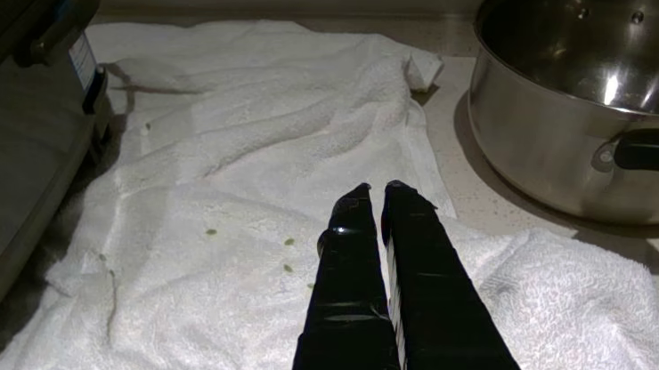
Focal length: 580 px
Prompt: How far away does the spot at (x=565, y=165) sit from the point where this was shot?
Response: Roughly 411 millimeters

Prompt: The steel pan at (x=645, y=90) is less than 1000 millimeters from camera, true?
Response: Yes

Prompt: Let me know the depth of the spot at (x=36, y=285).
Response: Roughly 396 millimeters

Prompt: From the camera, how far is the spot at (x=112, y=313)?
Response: Roughly 380 millimeters

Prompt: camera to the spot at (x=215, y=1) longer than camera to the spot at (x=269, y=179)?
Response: Yes

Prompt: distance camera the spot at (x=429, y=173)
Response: Roughly 489 millimeters

